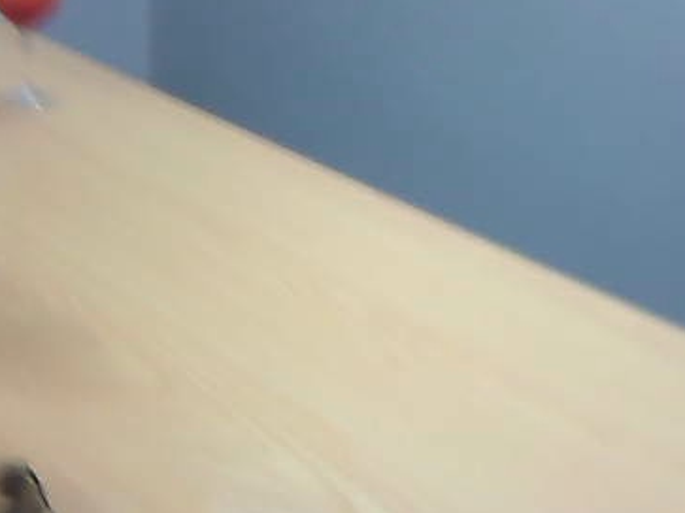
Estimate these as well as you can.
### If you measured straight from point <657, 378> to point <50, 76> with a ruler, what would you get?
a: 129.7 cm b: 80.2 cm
b

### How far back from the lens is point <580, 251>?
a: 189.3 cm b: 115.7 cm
a

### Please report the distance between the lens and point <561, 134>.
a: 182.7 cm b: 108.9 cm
a

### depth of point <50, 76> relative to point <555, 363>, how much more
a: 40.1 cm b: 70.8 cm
a

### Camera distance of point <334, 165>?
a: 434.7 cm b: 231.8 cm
b

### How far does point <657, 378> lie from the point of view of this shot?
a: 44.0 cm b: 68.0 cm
b

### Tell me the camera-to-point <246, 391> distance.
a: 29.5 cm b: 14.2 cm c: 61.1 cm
c

